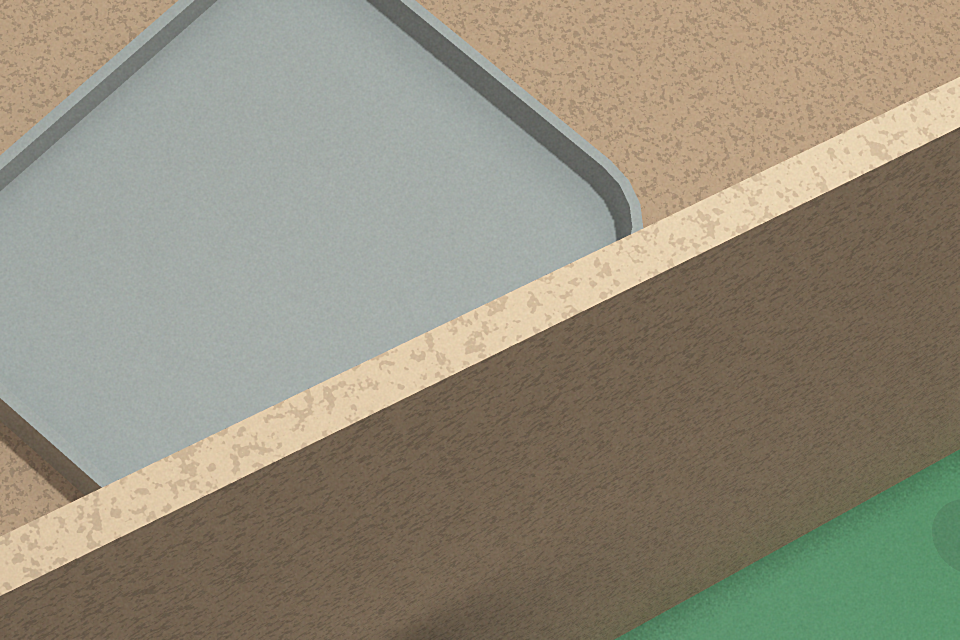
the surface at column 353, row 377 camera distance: 23.4 cm.
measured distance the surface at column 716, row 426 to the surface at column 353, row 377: 10.8 cm.
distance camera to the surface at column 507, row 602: 36.4 cm.
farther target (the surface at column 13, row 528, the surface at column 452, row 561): The surface at column 13, row 528.
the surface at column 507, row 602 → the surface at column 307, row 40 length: 17.5 cm.
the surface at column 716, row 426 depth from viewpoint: 33.2 cm.
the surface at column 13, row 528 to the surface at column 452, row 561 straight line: 15.7 cm.
